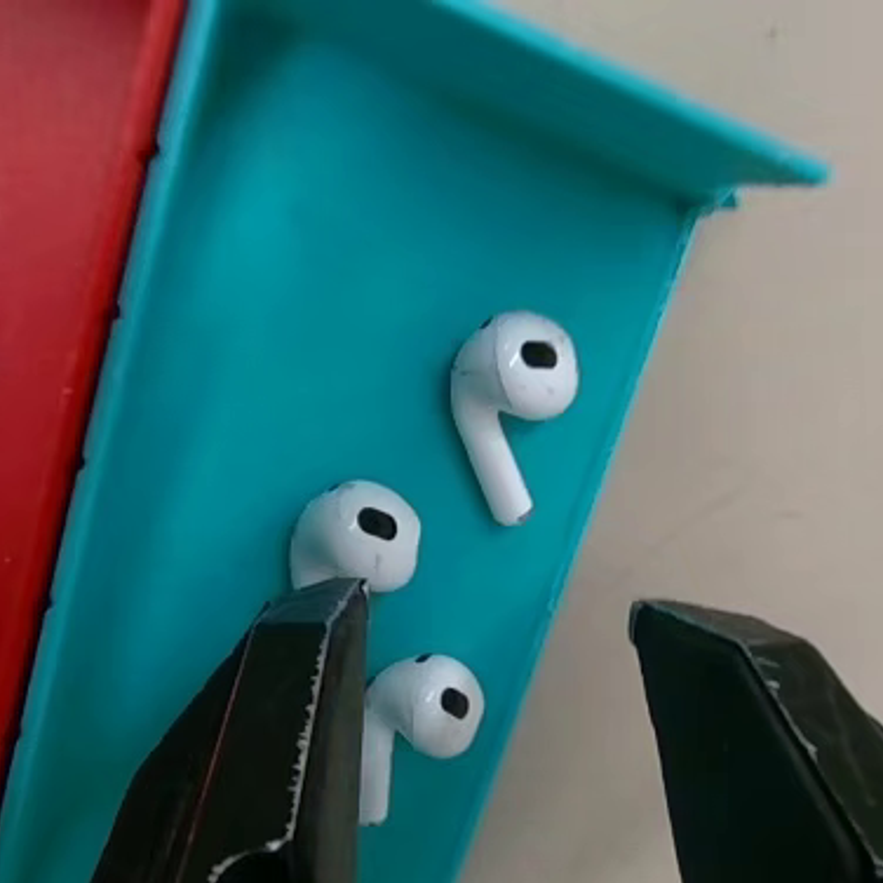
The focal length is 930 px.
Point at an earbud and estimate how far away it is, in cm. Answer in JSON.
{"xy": [515, 365], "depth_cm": 12.6}
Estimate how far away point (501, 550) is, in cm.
14.6
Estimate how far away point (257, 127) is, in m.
0.116
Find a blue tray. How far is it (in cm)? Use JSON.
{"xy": [386, 174], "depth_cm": 12.4}
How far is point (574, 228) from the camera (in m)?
0.134
